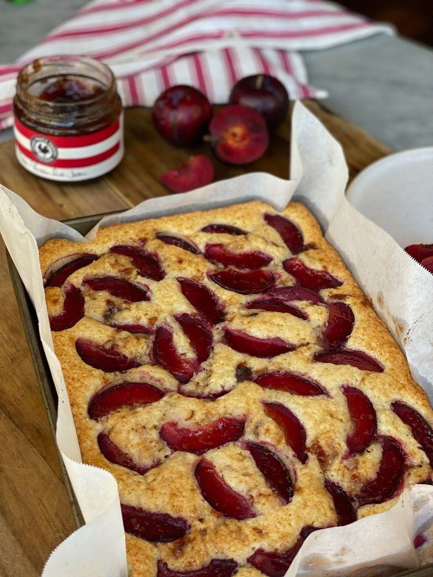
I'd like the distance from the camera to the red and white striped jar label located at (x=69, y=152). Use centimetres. That's 79.0 centimetres.
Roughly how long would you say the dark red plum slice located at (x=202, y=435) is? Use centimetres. Somewhere around 4.4 centimetres.
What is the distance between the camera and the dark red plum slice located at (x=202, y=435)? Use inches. Around 24.4 inches.
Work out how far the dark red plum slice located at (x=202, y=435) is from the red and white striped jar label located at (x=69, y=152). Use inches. The distance is about 10.4 inches.
